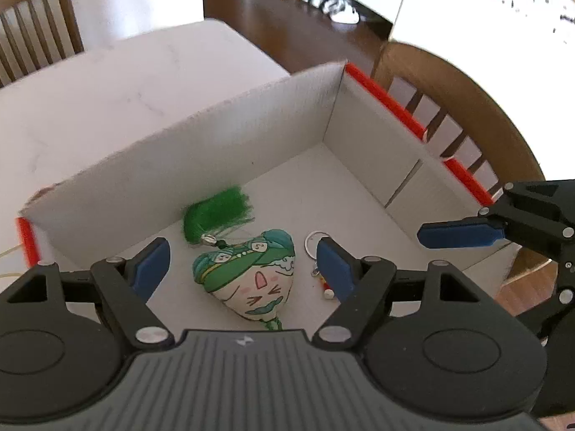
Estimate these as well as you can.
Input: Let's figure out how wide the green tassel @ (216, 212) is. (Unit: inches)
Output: 1.4 in
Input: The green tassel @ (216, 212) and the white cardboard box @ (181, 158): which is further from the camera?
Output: the green tassel
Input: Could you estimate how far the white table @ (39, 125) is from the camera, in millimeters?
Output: 336 mm
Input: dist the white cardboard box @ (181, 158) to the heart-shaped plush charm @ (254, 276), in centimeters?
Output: 9.7 cm
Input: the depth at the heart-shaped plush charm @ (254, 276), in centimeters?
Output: 20.6 cm
